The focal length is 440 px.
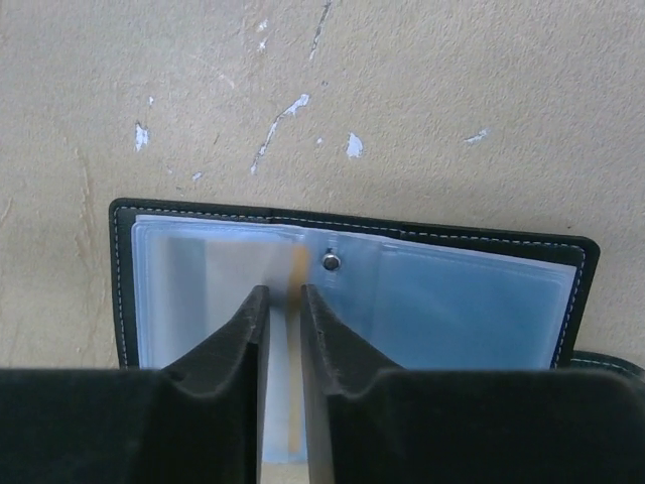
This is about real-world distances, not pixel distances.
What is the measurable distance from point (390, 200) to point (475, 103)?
37mm

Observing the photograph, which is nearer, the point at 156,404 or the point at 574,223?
the point at 156,404

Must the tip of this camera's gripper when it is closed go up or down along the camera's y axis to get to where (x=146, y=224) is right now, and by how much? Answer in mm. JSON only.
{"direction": "up", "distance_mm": 24}

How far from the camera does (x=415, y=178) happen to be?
0.141 metres

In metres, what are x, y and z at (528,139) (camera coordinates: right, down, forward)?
(0.061, -0.030, 0.135)

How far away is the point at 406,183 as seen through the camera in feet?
0.464

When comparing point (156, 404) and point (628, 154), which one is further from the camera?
point (628, 154)

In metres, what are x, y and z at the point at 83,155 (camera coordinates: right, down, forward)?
(-0.084, -0.030, 0.147)

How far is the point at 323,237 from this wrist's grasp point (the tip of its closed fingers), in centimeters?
2.3

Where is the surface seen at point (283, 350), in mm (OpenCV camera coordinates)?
(-14, 39, 158)

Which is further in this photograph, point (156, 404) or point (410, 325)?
point (410, 325)

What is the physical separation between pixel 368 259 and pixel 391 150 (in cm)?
3.5

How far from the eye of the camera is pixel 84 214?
15.4 cm

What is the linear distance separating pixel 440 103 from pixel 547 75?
3.0 centimetres

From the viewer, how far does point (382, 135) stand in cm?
13.8

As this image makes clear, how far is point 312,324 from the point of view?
0.350ft

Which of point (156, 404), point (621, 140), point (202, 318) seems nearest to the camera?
point (156, 404)

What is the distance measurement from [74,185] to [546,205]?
0.521 feet

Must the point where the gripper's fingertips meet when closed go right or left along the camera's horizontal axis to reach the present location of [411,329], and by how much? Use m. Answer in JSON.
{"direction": "right", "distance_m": 0.043}

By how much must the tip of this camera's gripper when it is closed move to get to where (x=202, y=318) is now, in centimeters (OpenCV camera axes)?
(-3.1, 1.0, 0.8)

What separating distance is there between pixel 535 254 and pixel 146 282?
13.1cm

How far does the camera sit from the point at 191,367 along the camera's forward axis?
77 mm

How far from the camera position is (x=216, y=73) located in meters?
0.136

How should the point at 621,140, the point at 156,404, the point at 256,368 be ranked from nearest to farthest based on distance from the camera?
the point at 156,404 → the point at 256,368 → the point at 621,140

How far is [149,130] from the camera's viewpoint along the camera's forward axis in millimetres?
143

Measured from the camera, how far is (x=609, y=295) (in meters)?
0.147

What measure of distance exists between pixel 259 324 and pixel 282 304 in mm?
47
